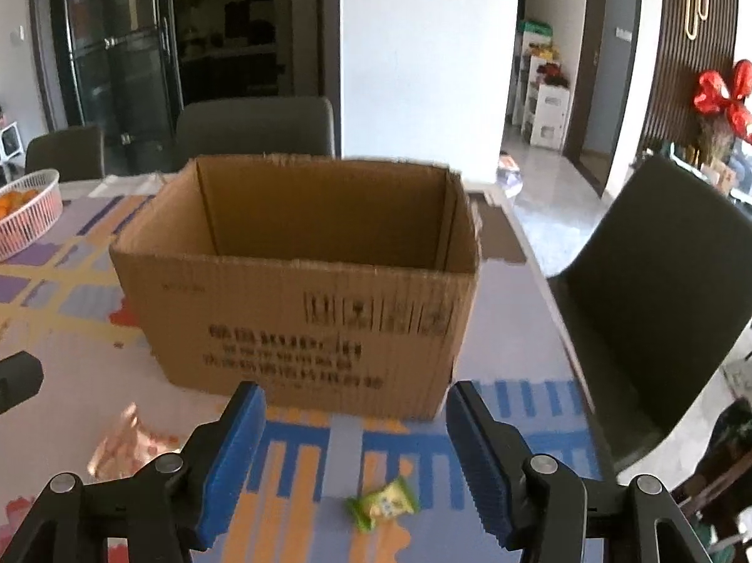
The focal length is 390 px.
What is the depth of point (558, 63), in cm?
282.8
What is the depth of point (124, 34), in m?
1.228
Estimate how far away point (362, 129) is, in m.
1.329
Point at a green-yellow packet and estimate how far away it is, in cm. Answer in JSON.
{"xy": [393, 501], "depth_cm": 22.7}
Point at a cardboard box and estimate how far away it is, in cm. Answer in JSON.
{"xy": [324, 281], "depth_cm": 20.0}
